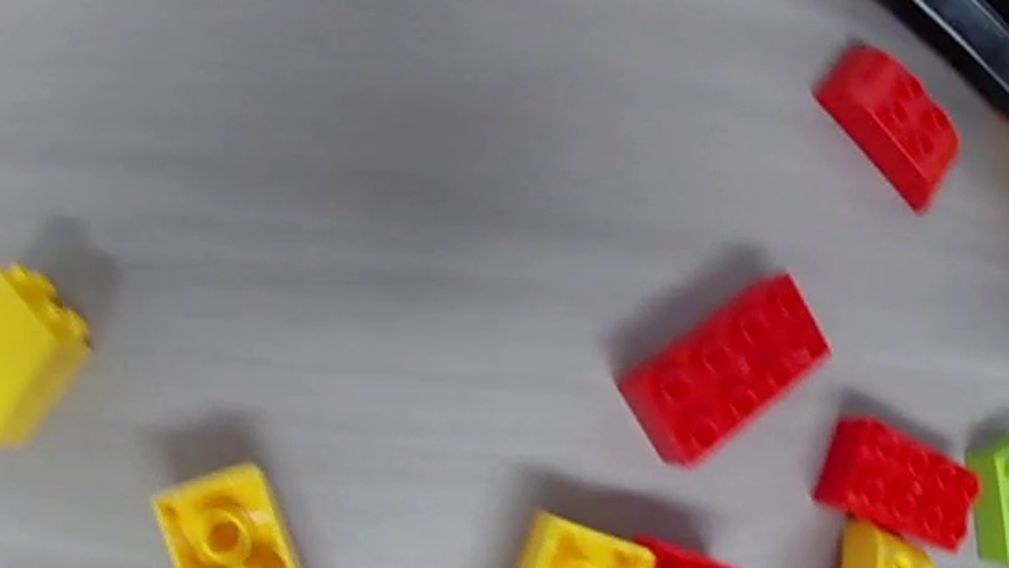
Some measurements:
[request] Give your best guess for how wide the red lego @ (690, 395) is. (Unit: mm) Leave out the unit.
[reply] 31
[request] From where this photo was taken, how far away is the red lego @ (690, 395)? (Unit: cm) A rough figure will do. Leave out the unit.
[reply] 22
